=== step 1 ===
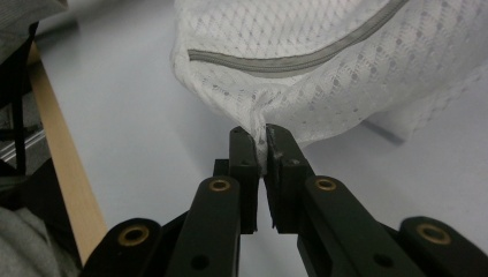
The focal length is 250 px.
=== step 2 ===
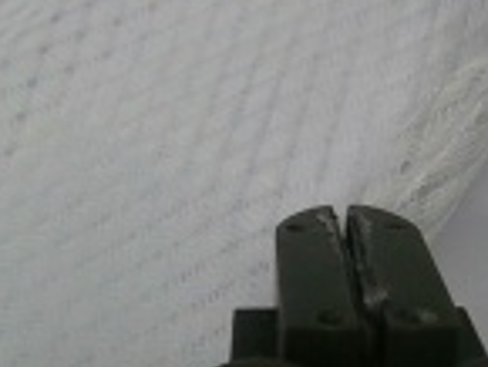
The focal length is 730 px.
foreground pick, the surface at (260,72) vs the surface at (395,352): The surface at (395,352)
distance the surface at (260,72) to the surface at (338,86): 1.7 cm
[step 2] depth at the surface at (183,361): 11.3 cm
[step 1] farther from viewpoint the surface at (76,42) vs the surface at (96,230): The surface at (76,42)
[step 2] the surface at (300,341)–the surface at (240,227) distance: 5.1 cm
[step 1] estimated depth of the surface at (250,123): 11.7 cm
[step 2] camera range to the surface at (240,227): 12.6 cm
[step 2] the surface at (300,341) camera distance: 7.6 cm
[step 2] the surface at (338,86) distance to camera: 13.6 cm
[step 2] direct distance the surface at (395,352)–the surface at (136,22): 11.0 cm
